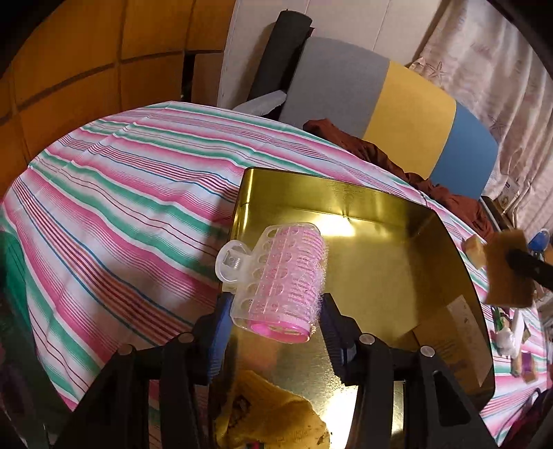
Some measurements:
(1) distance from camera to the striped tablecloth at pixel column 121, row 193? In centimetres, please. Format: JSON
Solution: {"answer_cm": 22.0}
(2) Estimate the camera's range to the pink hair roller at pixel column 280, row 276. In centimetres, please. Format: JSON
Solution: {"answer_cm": 11.1}
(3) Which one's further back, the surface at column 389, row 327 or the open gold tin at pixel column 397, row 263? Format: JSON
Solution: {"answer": "open gold tin at pixel column 397, row 263"}
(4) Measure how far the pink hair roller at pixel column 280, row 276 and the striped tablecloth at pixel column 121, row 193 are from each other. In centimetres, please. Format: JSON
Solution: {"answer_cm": 24.5}
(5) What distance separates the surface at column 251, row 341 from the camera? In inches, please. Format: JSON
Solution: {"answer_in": 6.0}
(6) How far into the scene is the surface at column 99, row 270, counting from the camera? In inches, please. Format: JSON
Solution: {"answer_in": 6.0}
